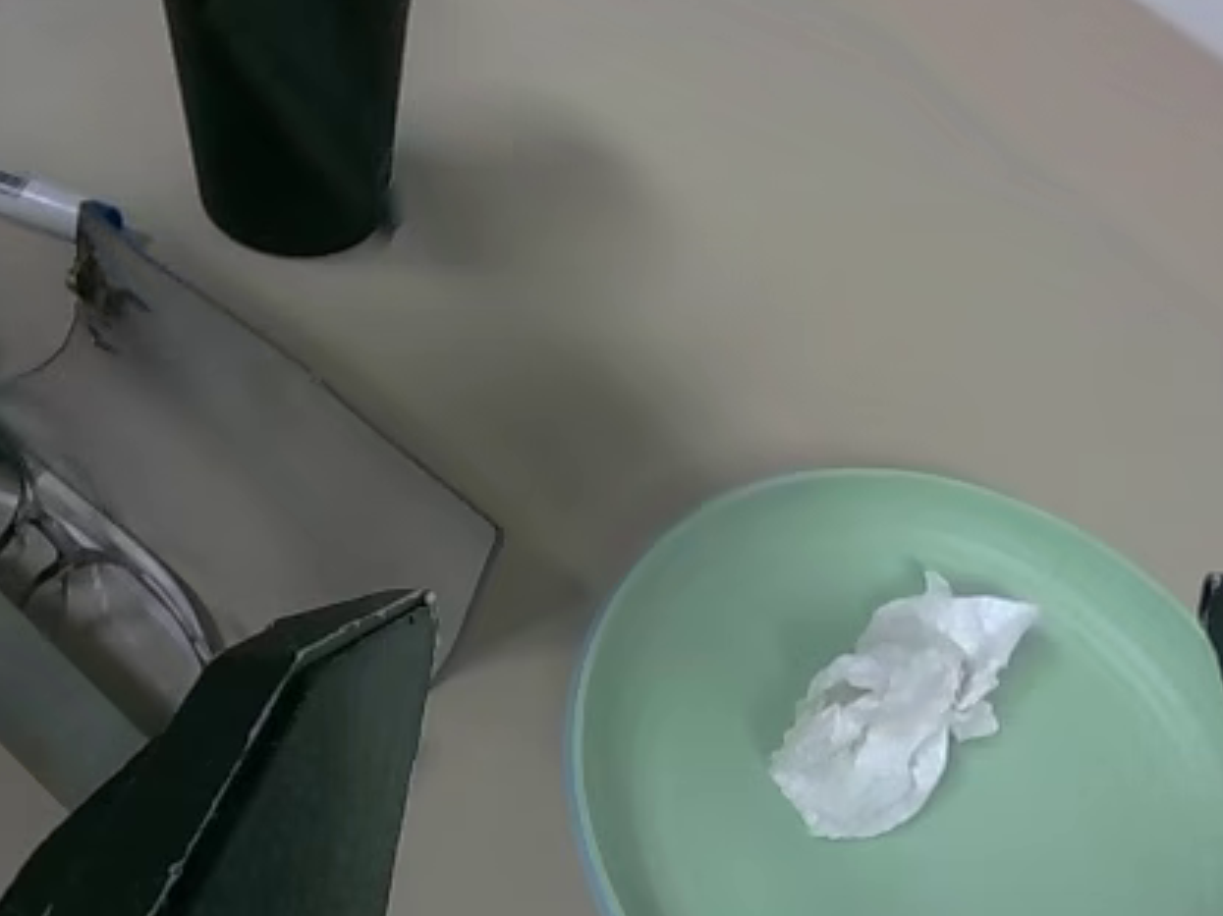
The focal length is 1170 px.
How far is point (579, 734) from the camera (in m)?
0.27
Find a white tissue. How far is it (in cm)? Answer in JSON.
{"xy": [861, 758], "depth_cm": 29.0}
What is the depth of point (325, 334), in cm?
34.9
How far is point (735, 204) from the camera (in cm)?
43.6
